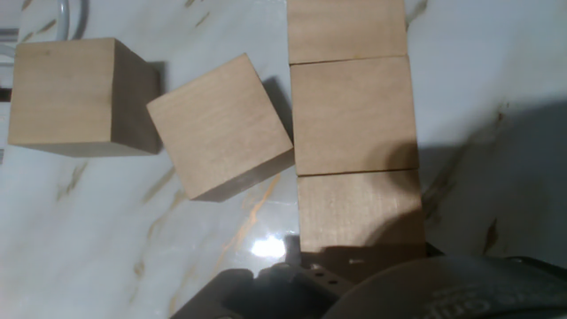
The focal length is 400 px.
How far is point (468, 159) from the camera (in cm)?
24.8
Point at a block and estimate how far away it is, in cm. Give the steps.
Position in the image: (227, 142)
Endpoints: (171, 158), (272, 107)
Size in the image = sqrt((272 - 171)^2 + (158 - 107)^2) = 113 px
True size ≈ 5.9 cm
Depth = focal length * true size / size in the image = 400 * 5.9 / 113 = 20.9 cm
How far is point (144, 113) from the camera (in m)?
0.25
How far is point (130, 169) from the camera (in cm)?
27.1
